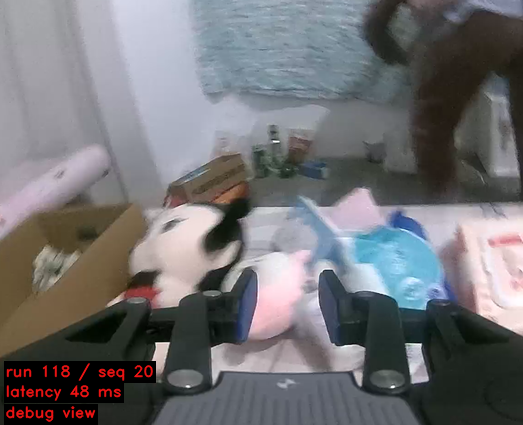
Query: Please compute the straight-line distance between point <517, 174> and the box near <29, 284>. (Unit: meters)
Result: ~1.82m.
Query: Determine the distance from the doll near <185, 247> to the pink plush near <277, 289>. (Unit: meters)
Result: ~0.12m.
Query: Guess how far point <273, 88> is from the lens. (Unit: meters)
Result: ~1.75m.
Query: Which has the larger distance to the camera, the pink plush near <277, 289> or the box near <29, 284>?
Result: The box.
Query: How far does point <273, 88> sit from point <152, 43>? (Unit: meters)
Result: ~0.69m.
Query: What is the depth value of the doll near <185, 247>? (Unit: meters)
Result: ~0.40m.
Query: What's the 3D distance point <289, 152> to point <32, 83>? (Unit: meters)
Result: ~1.41m.
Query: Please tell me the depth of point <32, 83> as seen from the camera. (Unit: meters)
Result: ~1.21m.
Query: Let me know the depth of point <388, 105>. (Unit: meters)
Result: ~1.59m.
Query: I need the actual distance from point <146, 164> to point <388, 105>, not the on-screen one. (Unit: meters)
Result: ~1.25m.
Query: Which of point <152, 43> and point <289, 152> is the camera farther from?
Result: Point <289, 152>.
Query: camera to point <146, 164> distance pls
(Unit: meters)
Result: ~1.58m.
